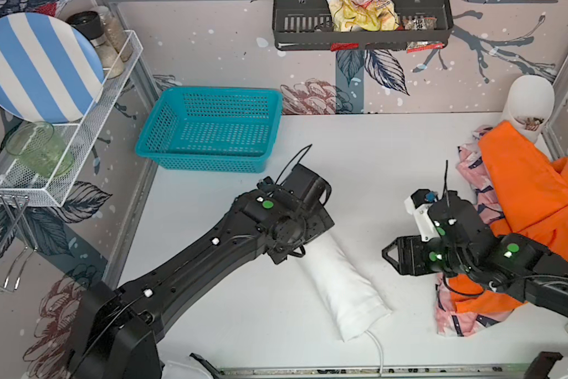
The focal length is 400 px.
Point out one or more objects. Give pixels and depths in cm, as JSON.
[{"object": "dark lid spice jar", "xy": [88, 21], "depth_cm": 80.5}, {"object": "teal plastic basket", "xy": [227, 130], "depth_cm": 121.4}, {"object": "green glass cup", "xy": [37, 145], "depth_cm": 71.8}, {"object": "blue white striped plate", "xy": [43, 69], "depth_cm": 74.5}, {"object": "black wire hanging basket", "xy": [303, 19], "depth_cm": 95.9}, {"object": "beige spice jar", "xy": [115, 50], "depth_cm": 86.9}]
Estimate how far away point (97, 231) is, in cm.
97.3
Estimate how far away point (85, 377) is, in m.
0.43
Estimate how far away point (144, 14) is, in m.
1.01
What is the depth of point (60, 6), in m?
0.85
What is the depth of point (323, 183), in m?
0.67
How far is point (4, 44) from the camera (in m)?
0.70
